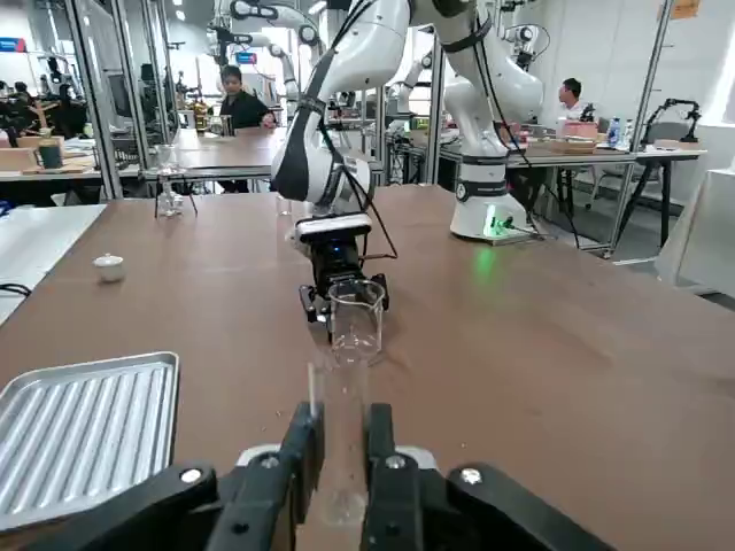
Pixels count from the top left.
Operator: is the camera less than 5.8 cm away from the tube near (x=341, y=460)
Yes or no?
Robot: no
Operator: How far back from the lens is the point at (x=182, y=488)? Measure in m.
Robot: 0.099
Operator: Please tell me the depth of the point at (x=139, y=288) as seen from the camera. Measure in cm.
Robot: 83.6
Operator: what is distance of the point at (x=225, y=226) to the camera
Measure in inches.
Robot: 48.0
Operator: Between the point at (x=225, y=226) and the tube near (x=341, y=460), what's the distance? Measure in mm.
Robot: 1166
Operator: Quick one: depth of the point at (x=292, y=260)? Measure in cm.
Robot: 99.0
